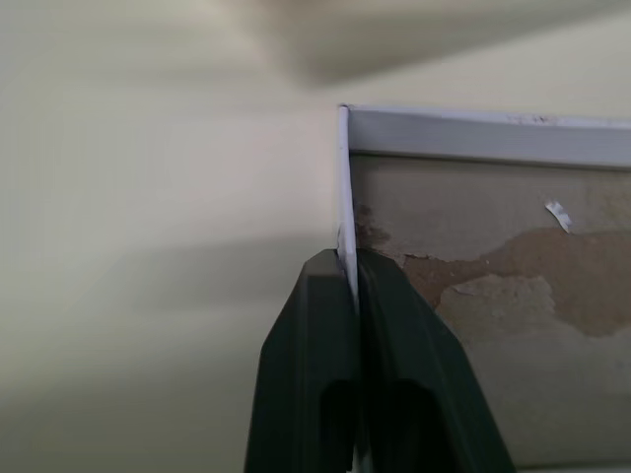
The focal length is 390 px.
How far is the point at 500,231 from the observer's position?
113 millimetres

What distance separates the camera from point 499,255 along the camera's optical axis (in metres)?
0.110

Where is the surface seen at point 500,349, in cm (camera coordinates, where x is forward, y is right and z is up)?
(10.1, 5.0, -3.0)

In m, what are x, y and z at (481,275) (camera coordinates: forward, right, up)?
(0.107, 0.047, -0.011)

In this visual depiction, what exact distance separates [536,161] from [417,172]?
0.129 ft

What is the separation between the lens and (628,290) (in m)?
0.113

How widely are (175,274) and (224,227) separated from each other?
0.062 feet

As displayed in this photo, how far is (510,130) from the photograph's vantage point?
10.7cm

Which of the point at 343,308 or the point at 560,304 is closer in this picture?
the point at 343,308

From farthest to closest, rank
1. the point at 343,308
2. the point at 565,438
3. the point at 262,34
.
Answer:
the point at 262,34, the point at 565,438, the point at 343,308

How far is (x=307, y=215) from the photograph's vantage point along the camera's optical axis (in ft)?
0.357

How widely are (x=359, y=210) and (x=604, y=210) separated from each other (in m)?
0.080

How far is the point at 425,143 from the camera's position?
11.2cm

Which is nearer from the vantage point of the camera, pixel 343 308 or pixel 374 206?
pixel 343 308

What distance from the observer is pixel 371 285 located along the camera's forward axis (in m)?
0.072

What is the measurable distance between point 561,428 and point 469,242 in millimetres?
52

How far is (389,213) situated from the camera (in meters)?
0.110

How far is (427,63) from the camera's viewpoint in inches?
5.48

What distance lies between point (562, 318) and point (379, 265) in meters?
0.066

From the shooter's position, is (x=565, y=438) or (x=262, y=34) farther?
(x=262, y=34)

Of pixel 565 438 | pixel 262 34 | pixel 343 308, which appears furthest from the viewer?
pixel 262 34

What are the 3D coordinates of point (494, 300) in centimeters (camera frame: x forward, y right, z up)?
(10.5, 5.0, -1.7)
